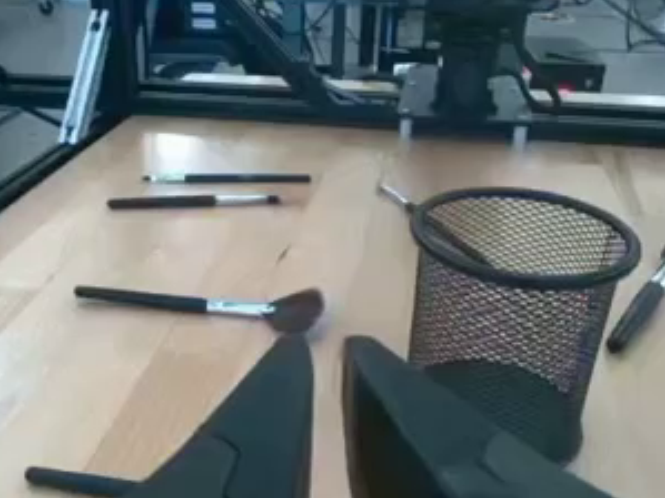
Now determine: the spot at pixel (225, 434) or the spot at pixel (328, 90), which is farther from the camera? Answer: the spot at pixel (328, 90)
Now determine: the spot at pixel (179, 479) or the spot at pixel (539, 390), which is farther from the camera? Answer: the spot at pixel (539, 390)
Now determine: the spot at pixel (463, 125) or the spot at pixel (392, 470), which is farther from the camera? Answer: the spot at pixel (463, 125)
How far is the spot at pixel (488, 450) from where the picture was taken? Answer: Its depth is about 7.2 cm.
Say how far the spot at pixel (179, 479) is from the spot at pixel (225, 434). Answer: Just about 1.0 cm.
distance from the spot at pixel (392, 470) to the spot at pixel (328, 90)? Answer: Roughly 80.6 cm in a straight line.
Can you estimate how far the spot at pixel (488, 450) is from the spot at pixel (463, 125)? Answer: Around 73.1 cm, point to point.
